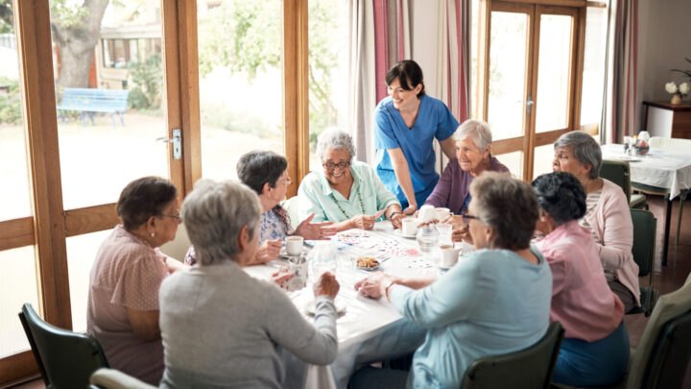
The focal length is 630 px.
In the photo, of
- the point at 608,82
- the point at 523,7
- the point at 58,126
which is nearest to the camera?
the point at 58,126

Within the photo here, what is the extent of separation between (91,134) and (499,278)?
7.95 feet

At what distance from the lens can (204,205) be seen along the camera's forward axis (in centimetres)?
163

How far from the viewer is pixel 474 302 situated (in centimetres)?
170

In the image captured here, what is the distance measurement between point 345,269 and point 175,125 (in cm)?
168

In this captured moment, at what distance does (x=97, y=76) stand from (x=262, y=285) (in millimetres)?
2178

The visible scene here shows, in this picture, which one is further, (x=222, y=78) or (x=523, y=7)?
(x=523, y=7)

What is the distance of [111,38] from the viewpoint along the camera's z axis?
333 centimetres

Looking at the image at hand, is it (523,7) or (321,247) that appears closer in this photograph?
(321,247)

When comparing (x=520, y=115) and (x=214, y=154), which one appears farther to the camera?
(x=520, y=115)

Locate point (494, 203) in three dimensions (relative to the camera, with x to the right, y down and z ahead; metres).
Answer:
(0.42, 0.02, 1.76)

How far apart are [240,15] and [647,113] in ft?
20.3

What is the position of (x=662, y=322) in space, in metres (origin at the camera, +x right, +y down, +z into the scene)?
(0.99, 0.40, 1.97)

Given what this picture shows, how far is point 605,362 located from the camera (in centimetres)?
217

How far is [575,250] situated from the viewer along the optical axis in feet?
6.84

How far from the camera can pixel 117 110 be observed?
3.41 meters

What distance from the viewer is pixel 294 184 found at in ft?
14.6

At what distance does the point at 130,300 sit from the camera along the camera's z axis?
1938 millimetres

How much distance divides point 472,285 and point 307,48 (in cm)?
291

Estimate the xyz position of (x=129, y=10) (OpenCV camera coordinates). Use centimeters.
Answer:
(-115, -98, 336)

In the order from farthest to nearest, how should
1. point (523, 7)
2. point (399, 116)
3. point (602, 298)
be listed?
point (523, 7)
point (399, 116)
point (602, 298)

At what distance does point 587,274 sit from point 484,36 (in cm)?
434

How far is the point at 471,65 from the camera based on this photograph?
18.8 feet
